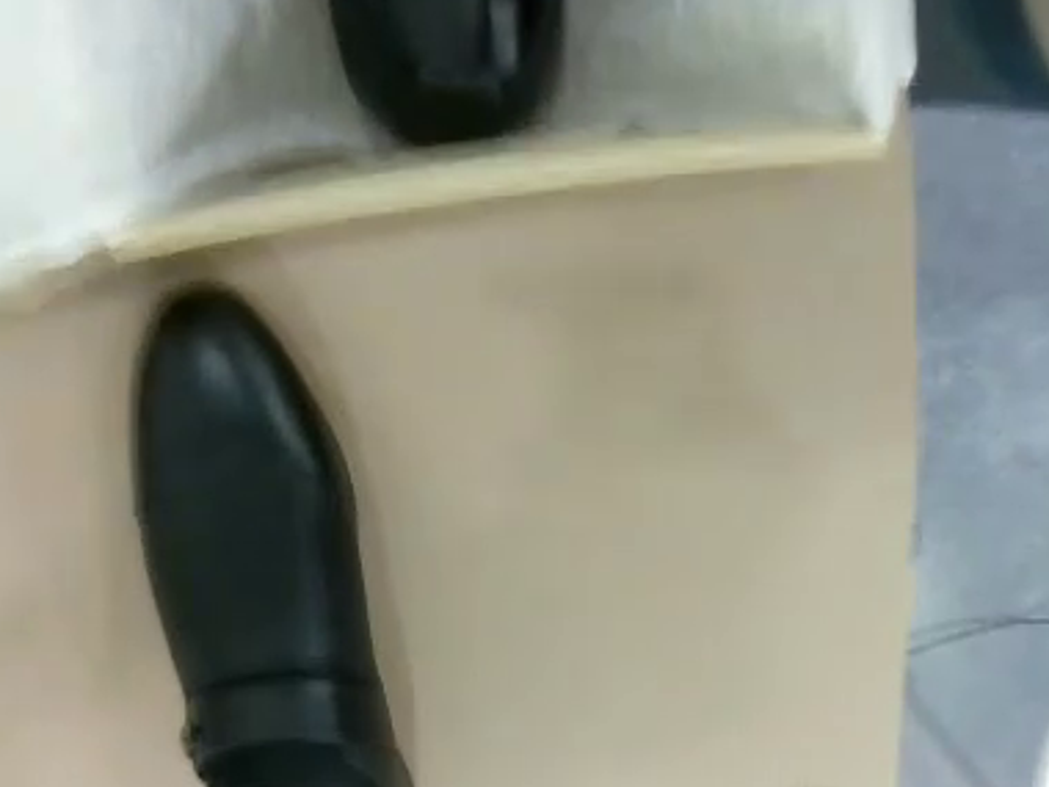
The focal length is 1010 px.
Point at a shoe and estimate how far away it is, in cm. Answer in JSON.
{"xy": [244, 490], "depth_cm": 34.5}
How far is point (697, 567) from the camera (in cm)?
42.4
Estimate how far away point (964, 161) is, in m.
1.234
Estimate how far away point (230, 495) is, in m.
0.345
